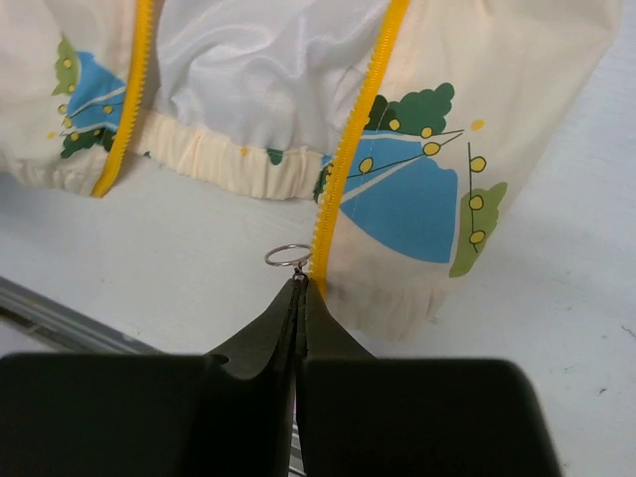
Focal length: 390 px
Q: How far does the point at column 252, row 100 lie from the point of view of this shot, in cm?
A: I'd estimate 17.9cm.
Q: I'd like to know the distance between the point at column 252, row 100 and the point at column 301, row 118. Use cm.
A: It comes to 2.4cm.
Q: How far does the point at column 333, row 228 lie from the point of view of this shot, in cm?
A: 15.1cm, roughly.
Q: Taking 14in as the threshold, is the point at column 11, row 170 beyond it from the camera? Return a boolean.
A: False
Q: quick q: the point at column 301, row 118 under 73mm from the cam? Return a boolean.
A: False
